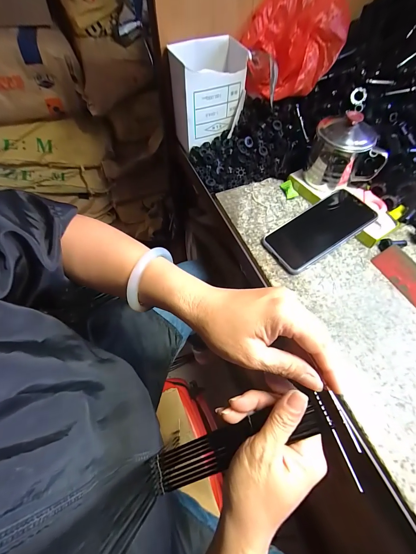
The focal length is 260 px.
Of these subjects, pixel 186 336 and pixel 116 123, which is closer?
pixel 186 336

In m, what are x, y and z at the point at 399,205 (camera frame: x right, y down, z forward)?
(0.294, -0.109, 0.399)

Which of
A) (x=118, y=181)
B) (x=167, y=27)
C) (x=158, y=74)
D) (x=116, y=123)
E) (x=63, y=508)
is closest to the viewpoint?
(x=63, y=508)

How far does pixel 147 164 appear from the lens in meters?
1.052

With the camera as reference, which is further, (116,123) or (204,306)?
(116,123)

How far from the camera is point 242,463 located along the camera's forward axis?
19.7 centimetres

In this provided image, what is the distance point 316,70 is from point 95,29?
674 millimetres

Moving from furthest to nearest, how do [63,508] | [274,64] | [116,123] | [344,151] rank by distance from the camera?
[116,123]
[274,64]
[344,151]
[63,508]

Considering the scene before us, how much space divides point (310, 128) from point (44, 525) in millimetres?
585

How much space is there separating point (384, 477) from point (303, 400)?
14.4 cm

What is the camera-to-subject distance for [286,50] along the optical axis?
47.1 centimetres

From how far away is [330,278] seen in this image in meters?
0.359

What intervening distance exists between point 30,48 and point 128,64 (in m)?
0.245

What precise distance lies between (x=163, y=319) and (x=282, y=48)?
1.772 ft

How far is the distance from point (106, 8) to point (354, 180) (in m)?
0.834

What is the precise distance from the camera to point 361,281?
357 mm

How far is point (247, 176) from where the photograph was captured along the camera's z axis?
493 mm

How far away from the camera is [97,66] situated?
0.799 metres

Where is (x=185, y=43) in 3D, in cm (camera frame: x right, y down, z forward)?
(-3.9, -40.0, 44.6)

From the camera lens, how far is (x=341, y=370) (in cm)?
29.4

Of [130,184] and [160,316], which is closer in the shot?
[160,316]

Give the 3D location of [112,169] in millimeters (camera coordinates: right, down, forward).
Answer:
(-342, -386, 930)

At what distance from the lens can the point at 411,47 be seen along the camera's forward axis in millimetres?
463
